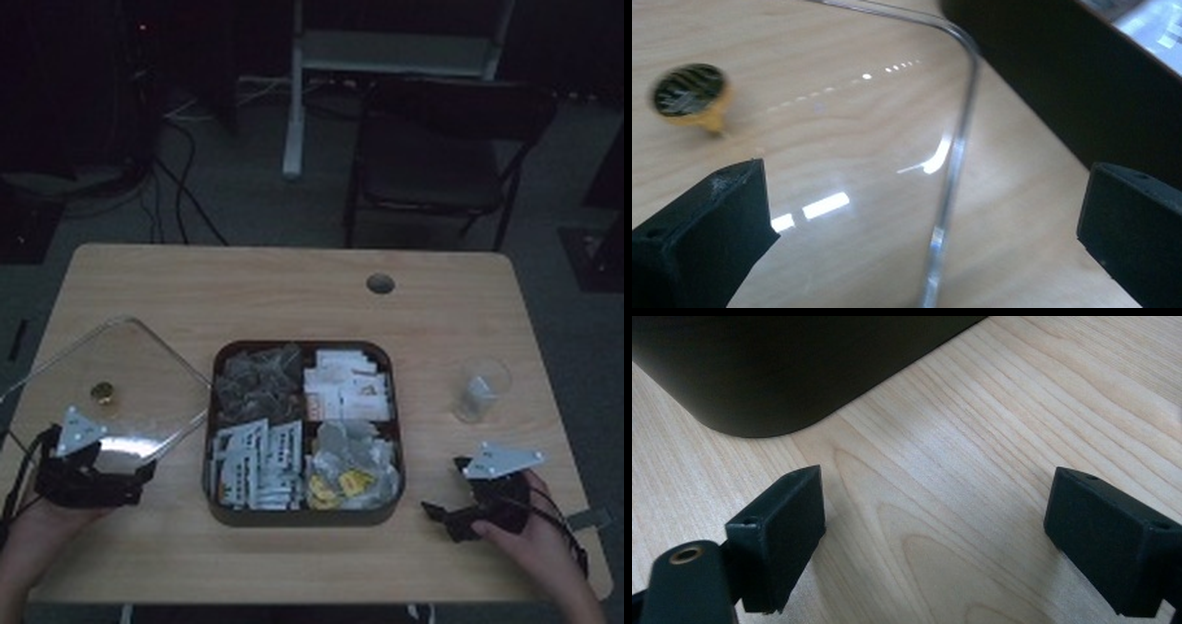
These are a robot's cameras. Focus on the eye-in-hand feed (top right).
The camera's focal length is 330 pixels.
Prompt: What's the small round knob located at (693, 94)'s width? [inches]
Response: 1.3 in

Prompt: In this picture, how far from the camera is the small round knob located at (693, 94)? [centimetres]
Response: 14.5 cm

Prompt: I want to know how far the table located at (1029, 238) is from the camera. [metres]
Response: 0.150 m

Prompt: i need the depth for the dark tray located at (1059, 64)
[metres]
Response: 0.159 m

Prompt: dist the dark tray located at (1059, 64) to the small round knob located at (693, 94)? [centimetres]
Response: 17.1 cm

